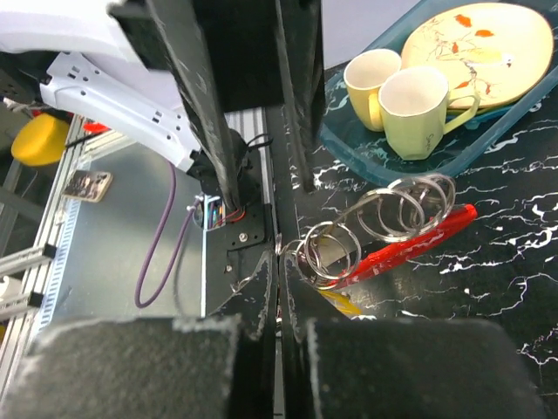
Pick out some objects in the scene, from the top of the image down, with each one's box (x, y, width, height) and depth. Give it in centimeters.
teal plastic tray: [320, 0, 238, 186]; 54.4 cm
yellow floral plate: [402, 3, 152, 104]; 49.3 cm
yellow mug: [344, 49, 57, 83]; 49.0 cm
yellow mug: [378, 66, 102, 95]; 41.8 cm
yellow plastic object: [11, 113, 58, 54]; 205.0 cm
smartphone: [63, 170, 49, 33]; 78.9 cm

